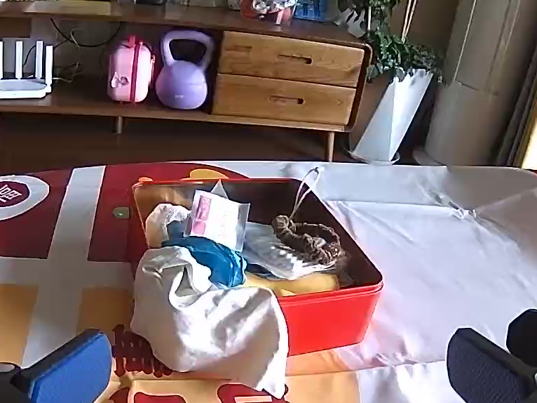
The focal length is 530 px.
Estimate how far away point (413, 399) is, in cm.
37.0
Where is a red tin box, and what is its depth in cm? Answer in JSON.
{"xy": [326, 318], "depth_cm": 39.3}
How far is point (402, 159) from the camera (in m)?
2.090
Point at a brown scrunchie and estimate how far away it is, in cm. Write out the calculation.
Pixel: (314, 242)
Endpoints: (275, 233), (342, 249)
Size in pixels = sqrt((342 - 275)^2 + (249 - 233)^2) = 69 px
Real size: about 5.8 cm
Distance from the camera = focal length * real size / size in pixels = 530 * 5.8 / 69 = 44.6 cm
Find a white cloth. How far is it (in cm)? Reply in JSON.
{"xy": [228, 334], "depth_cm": 35.2}
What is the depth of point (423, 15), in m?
1.862
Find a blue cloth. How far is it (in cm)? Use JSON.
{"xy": [224, 261], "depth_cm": 37.3}
